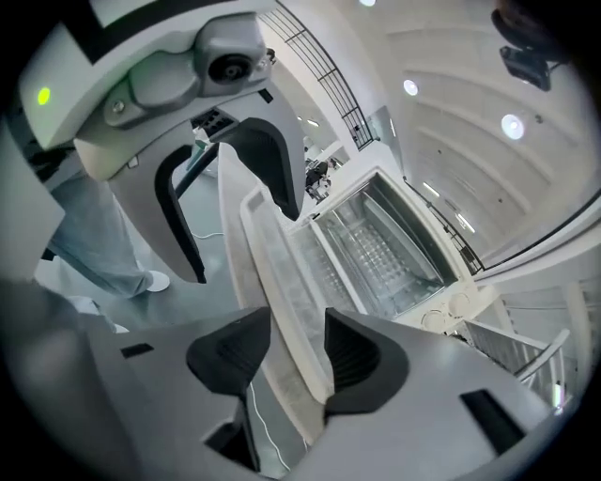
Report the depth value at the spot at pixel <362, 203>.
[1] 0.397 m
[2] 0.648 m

[1] 0.397 m

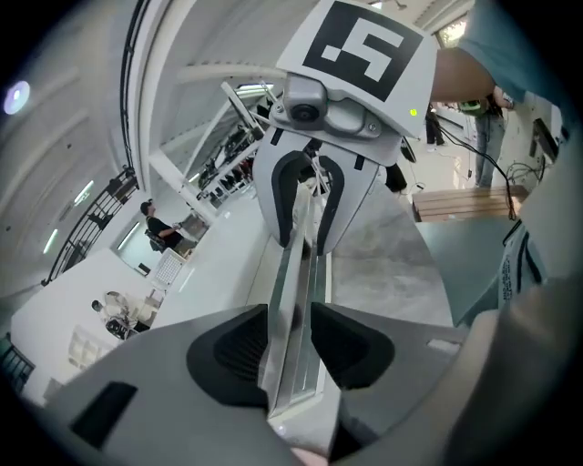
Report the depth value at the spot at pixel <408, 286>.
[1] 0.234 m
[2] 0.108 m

[1] 0.234 m

